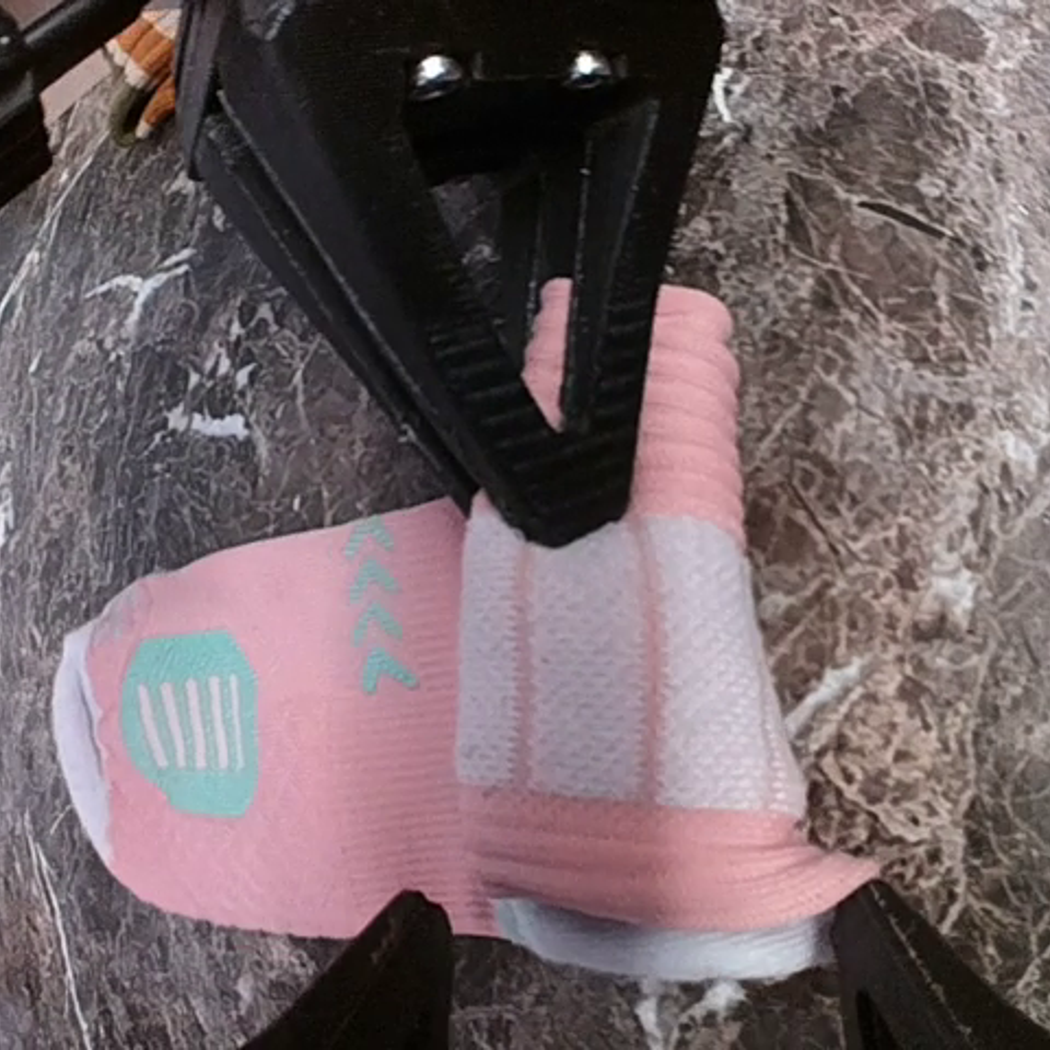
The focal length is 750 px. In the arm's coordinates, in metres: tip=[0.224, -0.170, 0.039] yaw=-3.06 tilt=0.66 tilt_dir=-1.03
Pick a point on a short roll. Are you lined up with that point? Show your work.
Short roll: at (604, 657)
Going straight down, the gripper lands at: (647, 926)
Offset right in the image: about -0.002 m
Offset up in the image: about 0.037 m
Image right, in the arm's axes = (cos(yaw), sin(yaw)) = (cos(-3.06), sin(-3.06)) = (-0.997, -0.082)
Image up, in the arm's axes = (-sin(yaw), cos(yaw)) = (0.082, -0.997)
Move = offset right * image right + offset up * image up = -0.002 * (-0.997, -0.082) + 0.037 * (0.082, -0.997) = (0.005, -0.037) m
New position = tip + move = (0.224, -0.170) + (0.005, -0.037) = (0.229, -0.207) m
Distance to move = sqrt(0.005^2 + (-0.037)^2) = 0.037 m
Lined up (within 0.02 m)? 0.037 >= 0.02, so no
